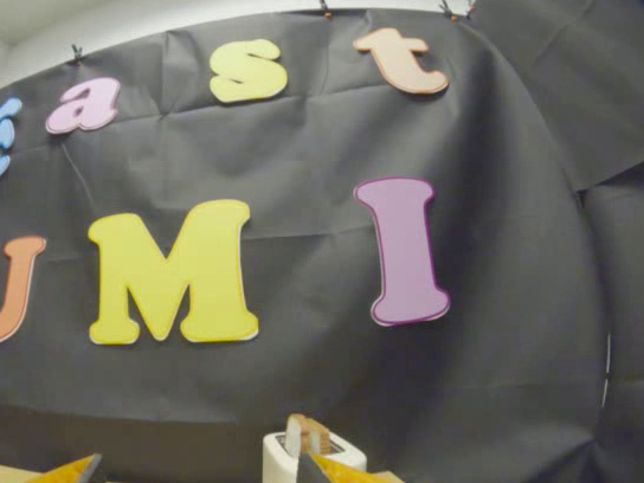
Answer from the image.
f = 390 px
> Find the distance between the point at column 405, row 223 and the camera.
Roughly 74.3 cm from the viewpoint.
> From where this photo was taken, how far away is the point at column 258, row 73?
Depth: 92.3 cm.
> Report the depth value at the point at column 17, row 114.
It's about 95.5 cm away.
